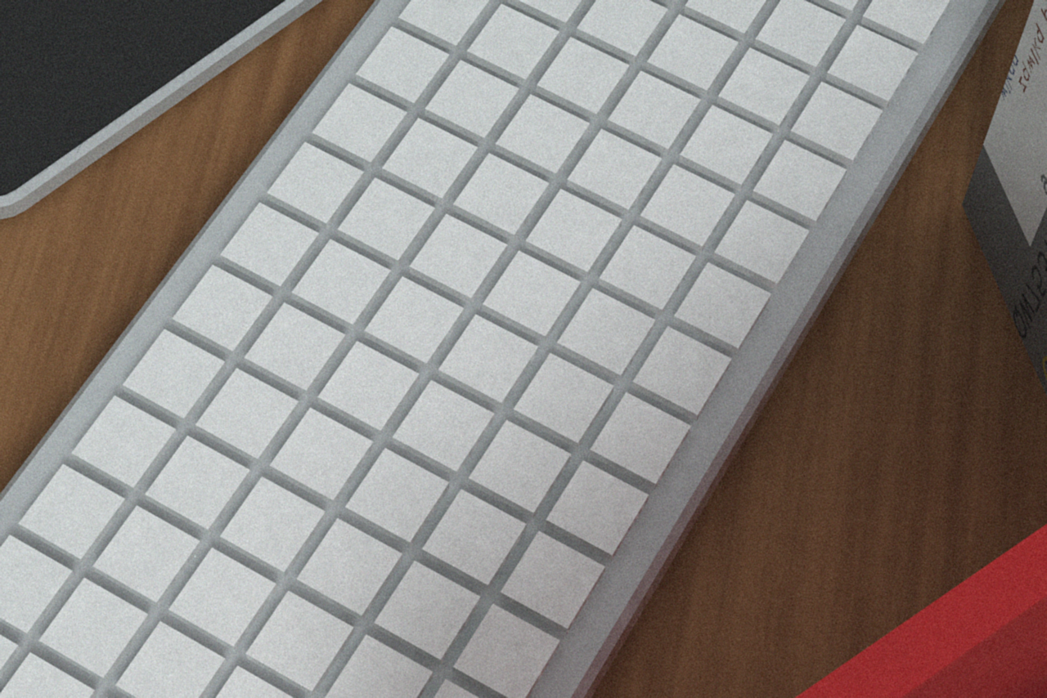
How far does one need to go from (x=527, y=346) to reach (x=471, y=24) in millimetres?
88

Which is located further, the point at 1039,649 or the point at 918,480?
the point at 918,480

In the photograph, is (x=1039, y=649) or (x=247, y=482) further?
(x=247, y=482)

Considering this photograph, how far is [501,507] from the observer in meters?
0.479

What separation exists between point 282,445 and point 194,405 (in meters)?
0.021

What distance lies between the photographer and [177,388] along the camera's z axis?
48.8 cm

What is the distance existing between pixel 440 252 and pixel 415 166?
0.077 feet

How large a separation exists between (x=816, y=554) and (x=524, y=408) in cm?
7.1

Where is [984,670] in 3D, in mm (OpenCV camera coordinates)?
(77, 54, 377)

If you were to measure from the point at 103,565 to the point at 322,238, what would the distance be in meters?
0.092

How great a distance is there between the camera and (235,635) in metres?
0.462

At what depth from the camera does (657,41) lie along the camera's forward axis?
537 mm

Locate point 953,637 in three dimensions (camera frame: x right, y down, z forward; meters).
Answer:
(0.068, 0.045, 0.354)

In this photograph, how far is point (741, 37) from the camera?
21.13 inches

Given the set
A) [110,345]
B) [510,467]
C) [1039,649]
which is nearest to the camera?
[1039,649]

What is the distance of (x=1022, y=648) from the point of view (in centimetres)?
38.3

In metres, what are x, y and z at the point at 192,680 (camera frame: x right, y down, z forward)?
(-0.067, 0.067, 0.457)

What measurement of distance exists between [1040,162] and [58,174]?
22.4 centimetres

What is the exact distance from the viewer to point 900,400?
1.669ft

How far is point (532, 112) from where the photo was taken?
0.523m

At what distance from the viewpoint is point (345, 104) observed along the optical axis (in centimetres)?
52.4

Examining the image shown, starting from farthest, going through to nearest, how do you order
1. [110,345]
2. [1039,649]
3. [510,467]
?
[110,345]
[510,467]
[1039,649]

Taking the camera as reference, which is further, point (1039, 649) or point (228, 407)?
point (228, 407)
